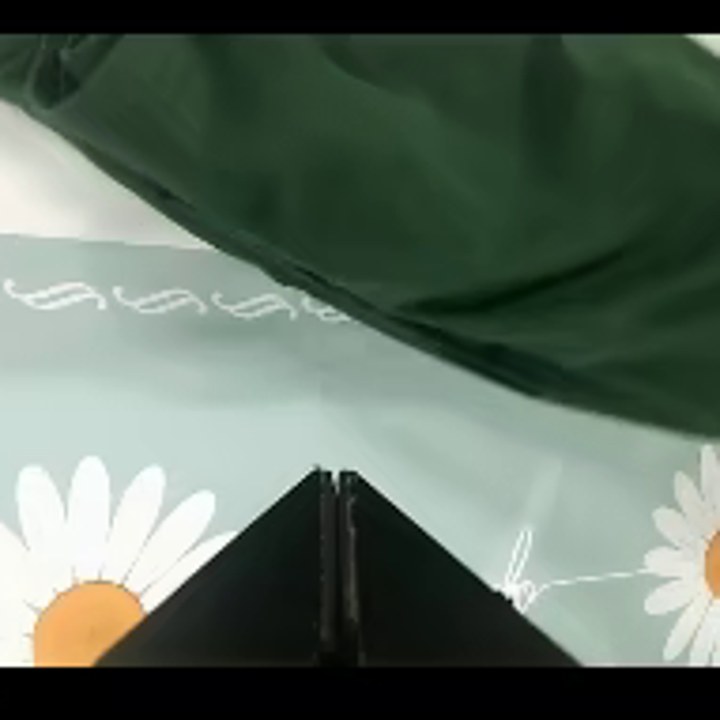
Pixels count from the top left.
Relative to the camera, the surface at <92, 360> sits at a depth of 302 mm.
The nearer to the camera, of the surface at <386, 371> and the surface at <1, 103>, is the surface at <1, 103>.
From the viewpoint of this photo, the surface at <416, 495> is 364 mm away.
The estimated distance from the surface at <205, 243> to the surface at <92, 360> is 57 mm.
In the real scene, the surface at <216, 465> and the surface at <179, 529> are separated by 26 mm, point to point.
